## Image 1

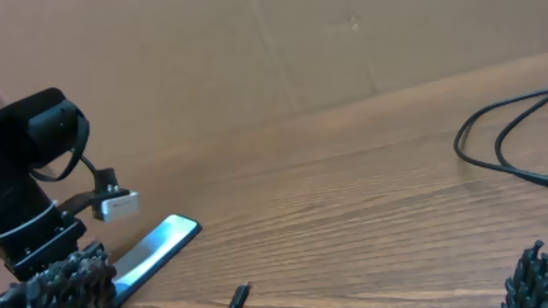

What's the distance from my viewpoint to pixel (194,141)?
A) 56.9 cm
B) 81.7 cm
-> B)
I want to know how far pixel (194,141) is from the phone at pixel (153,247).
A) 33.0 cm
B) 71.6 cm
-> A)
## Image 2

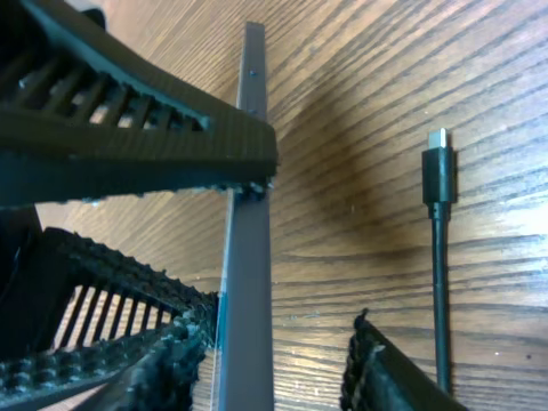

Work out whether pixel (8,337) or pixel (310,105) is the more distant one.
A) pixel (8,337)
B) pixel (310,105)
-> B)
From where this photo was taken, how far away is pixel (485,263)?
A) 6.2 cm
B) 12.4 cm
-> B)
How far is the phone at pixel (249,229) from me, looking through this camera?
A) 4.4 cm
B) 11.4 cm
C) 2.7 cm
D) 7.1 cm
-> D)
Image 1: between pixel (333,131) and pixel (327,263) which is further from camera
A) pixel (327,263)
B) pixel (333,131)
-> B)
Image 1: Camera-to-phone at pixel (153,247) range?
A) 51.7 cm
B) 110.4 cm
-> A)
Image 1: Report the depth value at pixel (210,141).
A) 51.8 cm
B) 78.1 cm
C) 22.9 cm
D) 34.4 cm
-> B)
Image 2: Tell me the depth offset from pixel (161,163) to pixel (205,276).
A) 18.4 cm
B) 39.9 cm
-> A)
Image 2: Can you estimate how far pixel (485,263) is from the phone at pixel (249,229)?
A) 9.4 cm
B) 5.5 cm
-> A)
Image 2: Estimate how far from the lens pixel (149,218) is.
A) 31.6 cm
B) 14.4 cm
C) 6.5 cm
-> A)
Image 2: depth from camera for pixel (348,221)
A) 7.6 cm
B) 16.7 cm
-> B)
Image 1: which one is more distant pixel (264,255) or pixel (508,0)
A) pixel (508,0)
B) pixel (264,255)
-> A)
